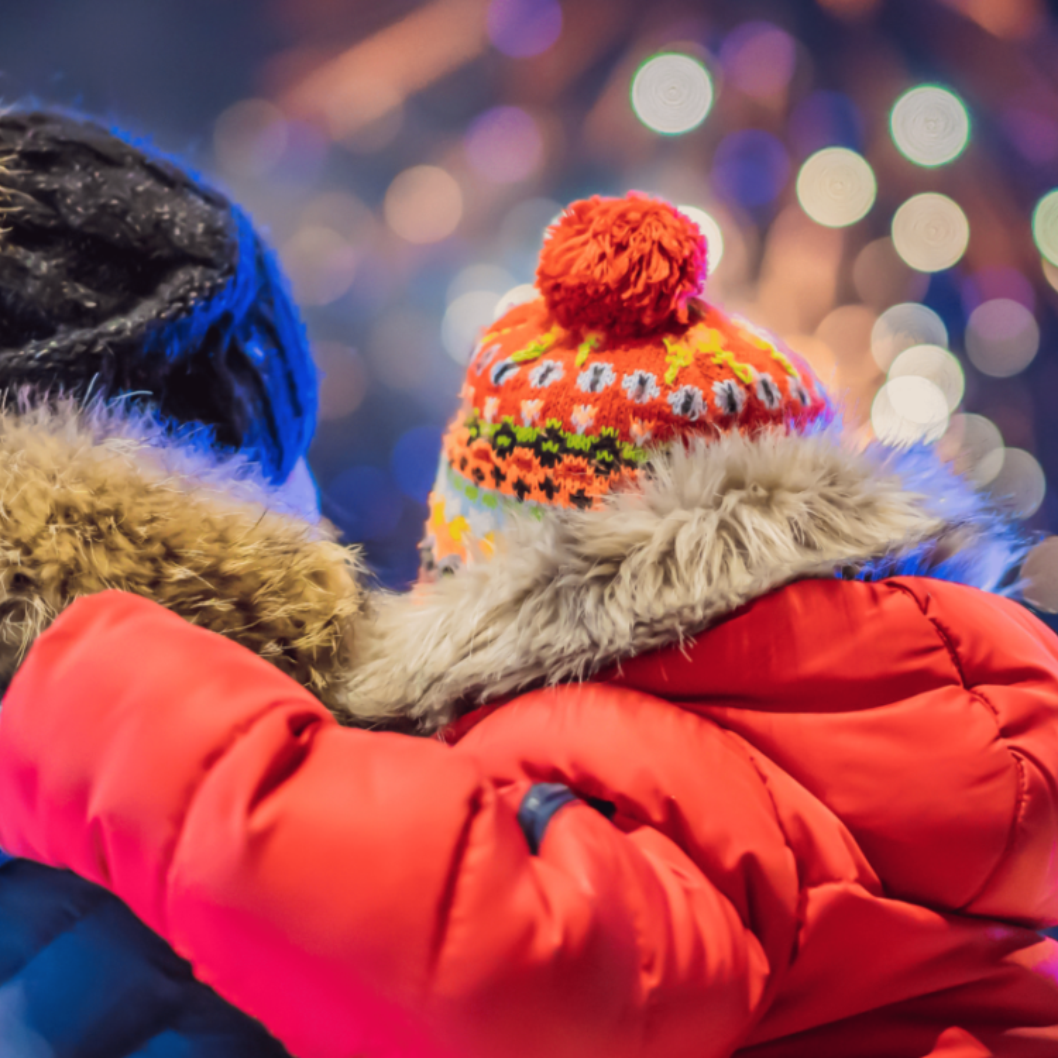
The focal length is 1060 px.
Question: How far is the knit hat @ x=603, y=375 from where the picture was taken?
1) 491 mm
2) 779 mm
Answer: 1

Question: the depth at the fur trim hood @ x=670, y=566?
1) 198 mm
2) 431 mm
3) 91 mm
Answer: 2

Question: In this picture, how far from the camera is the red pompom @ x=622, y=265?
1) 118 mm
2) 57 mm
3) 244 mm
4) 502 mm
Answer: 4

Question: I'm trying to figure out if the spot at x=508, y=605 or the spot at x=254, y=397 is closer to the camera. Which?
1) the spot at x=254, y=397
2) the spot at x=508, y=605
Answer: 2

Question: How far into the scene is the spot at x=852, y=608, counting from the camera?
1) 1143 mm
2) 439 mm
3) 272 mm
4) 708 mm
Answer: 2

Question: How far off is the spot at x=55, y=160 from whoever took this picture?
1) 504 mm
2) 747 mm
Answer: 1

Question: Compute the norm of the vector from the red pompom @ x=622, y=265 to the fur trim hood @ x=670, y=566.
1) 286 mm
2) 87 mm
3) 158 mm
4) 520 mm
Answer: 3

